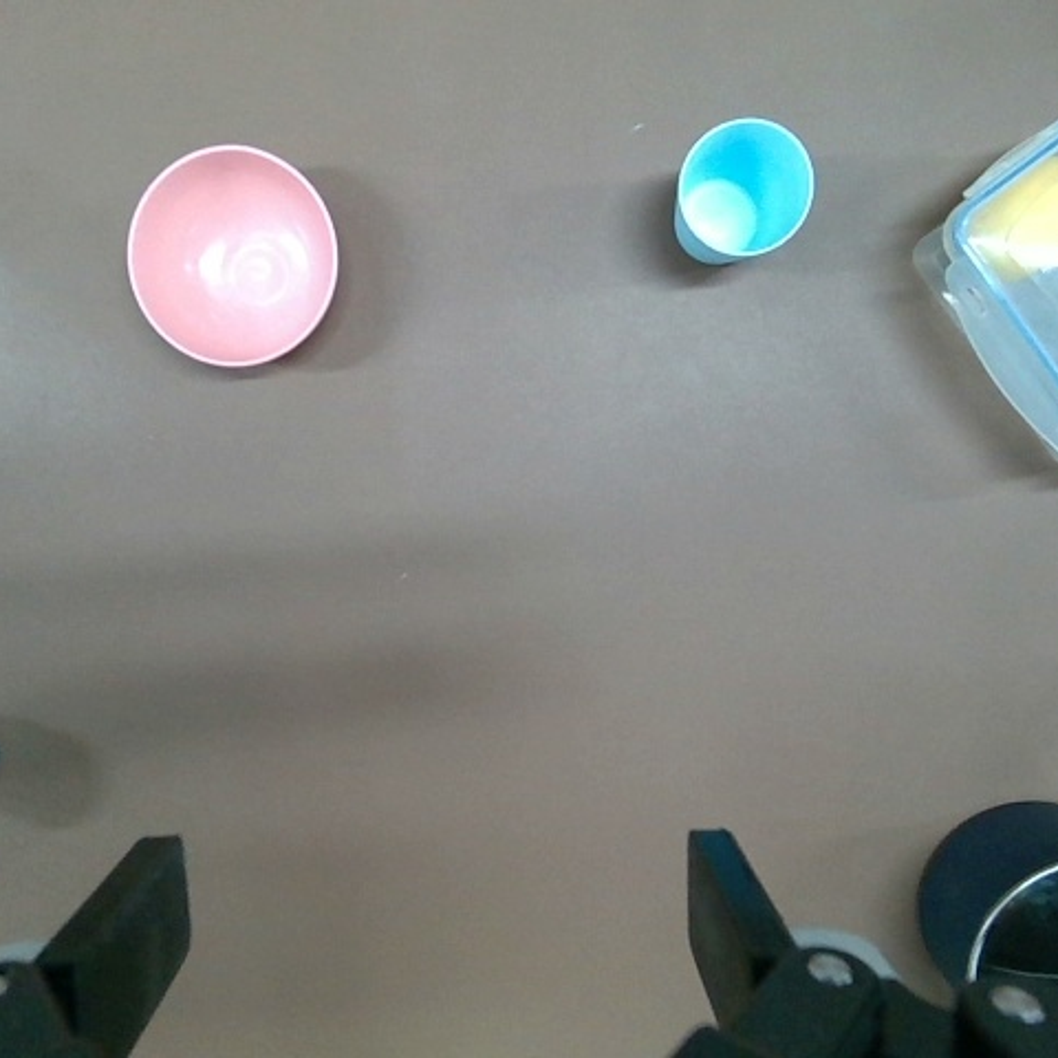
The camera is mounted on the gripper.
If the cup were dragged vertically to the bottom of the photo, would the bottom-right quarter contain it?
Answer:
Yes.
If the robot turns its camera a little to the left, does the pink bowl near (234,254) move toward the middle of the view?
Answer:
Yes.
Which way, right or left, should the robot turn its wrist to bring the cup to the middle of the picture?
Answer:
Right.
